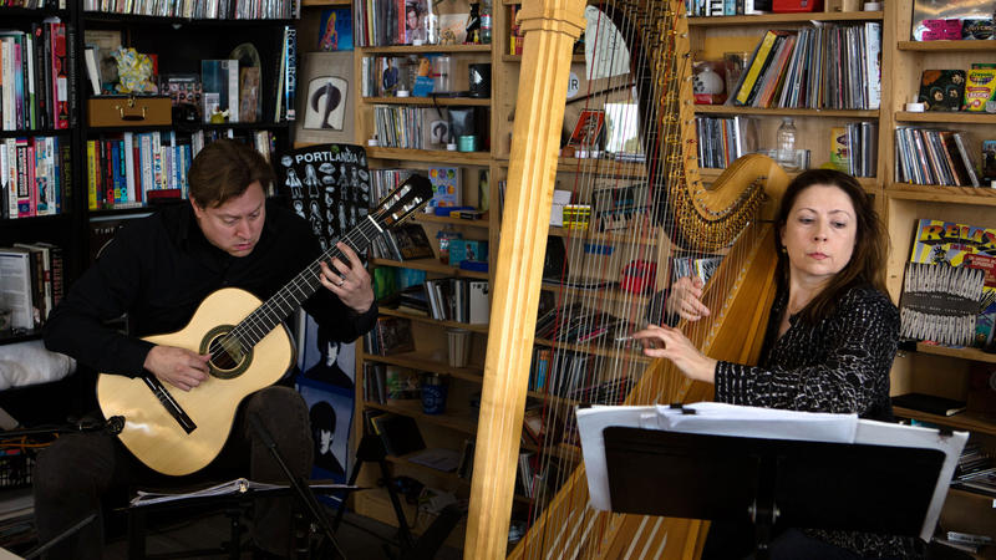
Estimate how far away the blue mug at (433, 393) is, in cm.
380.5
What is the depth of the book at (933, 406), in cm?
289.6
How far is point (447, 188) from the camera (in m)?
3.807
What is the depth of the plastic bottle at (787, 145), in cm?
309.4
